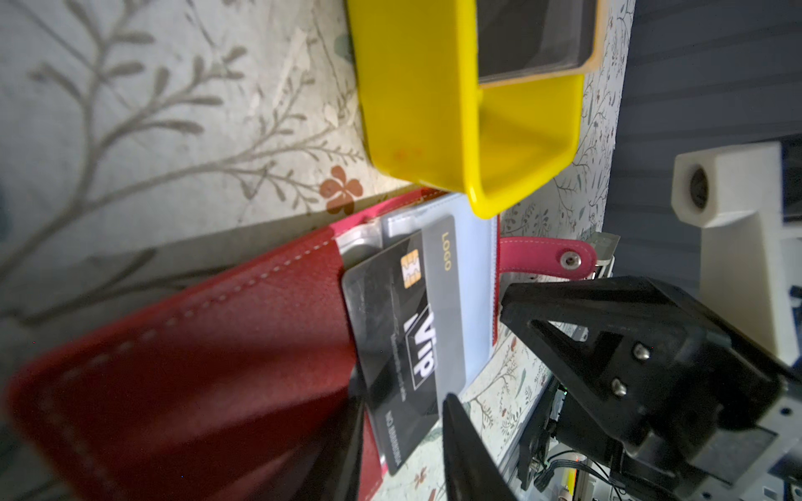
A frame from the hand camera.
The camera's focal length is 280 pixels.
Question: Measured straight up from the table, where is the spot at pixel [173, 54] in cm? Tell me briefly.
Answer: Its height is 0.0 centimeters.

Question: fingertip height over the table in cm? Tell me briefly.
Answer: The drop is 1.7 centimeters.

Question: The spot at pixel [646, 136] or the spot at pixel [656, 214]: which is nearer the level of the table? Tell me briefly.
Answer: It's the spot at pixel [646, 136].

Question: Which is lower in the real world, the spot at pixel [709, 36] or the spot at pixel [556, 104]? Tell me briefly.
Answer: It's the spot at pixel [556, 104].

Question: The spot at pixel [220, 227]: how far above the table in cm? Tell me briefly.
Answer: Its height is 0.0 centimeters.

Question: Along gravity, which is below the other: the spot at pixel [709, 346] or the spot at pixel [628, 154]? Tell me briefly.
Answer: The spot at pixel [628, 154] is lower.

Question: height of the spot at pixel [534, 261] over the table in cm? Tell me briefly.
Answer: Its height is 2.3 centimeters.

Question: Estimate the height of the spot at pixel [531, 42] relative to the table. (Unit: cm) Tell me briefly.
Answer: It's 4.0 centimeters up.

